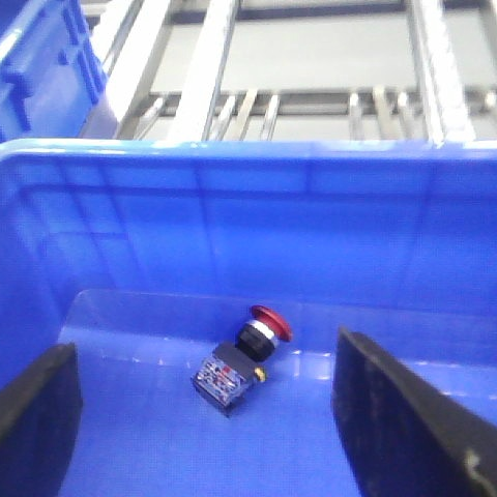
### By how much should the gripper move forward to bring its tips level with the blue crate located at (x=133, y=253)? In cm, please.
The blue crate located at (x=133, y=253): 27.5 centimetres.

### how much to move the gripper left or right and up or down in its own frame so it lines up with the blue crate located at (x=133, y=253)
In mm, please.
It's 55 millimetres left and 83 millimetres down in the gripper's frame.

